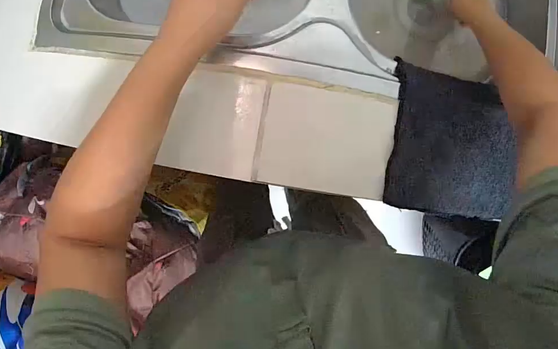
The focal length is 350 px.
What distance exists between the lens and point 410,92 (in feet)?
1.18

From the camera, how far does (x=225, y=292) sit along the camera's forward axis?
0.29 meters

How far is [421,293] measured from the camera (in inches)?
9.00

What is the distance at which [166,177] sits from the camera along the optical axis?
3.222 ft

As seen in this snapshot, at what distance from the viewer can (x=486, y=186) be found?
0.38m

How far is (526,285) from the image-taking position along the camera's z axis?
0.17 m

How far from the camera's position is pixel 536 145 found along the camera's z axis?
234 mm

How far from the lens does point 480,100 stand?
364 mm

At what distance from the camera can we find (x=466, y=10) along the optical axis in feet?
1.18

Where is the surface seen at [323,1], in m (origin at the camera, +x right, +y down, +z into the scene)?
(0.048, -0.194, 0.360)
